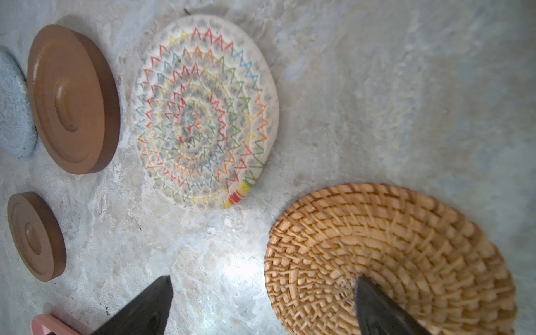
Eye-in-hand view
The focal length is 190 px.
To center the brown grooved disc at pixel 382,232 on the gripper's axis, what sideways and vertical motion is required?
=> Right 59 millimeters, up 28 millimeters
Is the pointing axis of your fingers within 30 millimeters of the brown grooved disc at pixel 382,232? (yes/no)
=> No
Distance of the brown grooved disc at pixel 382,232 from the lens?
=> ~87 millimeters
